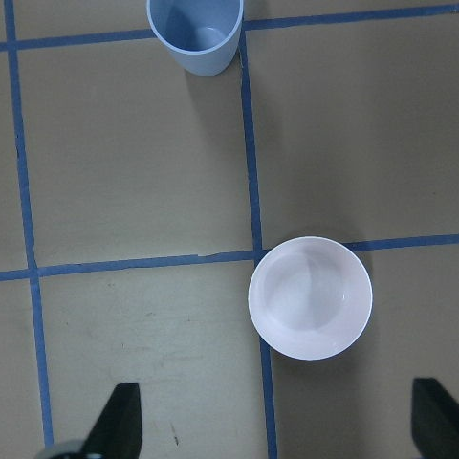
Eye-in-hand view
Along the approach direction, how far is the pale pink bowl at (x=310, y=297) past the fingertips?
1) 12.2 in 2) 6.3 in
1)
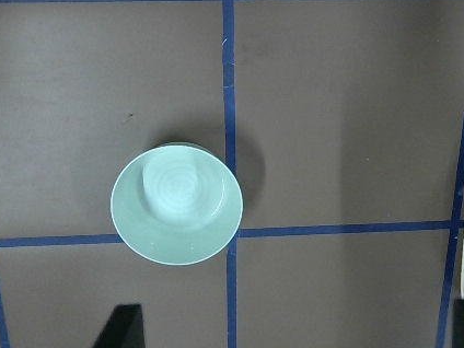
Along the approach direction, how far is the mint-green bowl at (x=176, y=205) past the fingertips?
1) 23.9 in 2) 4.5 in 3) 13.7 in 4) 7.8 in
3)
